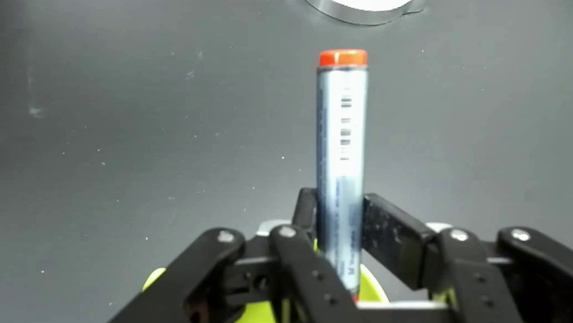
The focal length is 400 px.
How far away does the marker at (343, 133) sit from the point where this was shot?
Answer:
Along the camera's viewing axis, the marker at (343, 133) is 15 centimeters out.
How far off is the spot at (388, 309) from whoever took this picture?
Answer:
From where the picture was taken, the spot at (388, 309) is about 10 centimeters away.
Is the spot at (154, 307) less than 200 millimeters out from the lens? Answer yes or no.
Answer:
Yes
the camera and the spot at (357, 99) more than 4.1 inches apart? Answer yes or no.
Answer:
Yes
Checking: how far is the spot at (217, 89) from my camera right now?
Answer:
Measured from the camera, the spot at (217, 89) is 36 centimeters away.
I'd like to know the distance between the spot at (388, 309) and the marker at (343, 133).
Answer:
The marker at (343, 133) lies at a distance from the spot at (388, 309) of about 7 centimeters.
